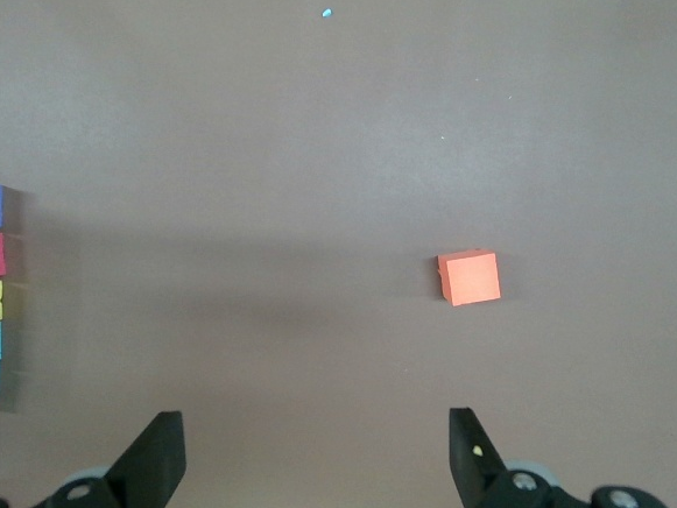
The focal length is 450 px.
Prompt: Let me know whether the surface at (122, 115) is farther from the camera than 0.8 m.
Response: No

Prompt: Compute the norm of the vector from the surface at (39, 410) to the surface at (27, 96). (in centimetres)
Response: Roughly 45.2 cm

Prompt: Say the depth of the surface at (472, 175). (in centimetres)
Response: Roughly 60.1 cm

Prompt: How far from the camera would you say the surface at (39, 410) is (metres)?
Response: Roughly 0.674 m

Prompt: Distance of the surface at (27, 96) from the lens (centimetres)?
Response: Roughly 61.3 cm

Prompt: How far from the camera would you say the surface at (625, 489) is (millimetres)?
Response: Roughly 97 mm

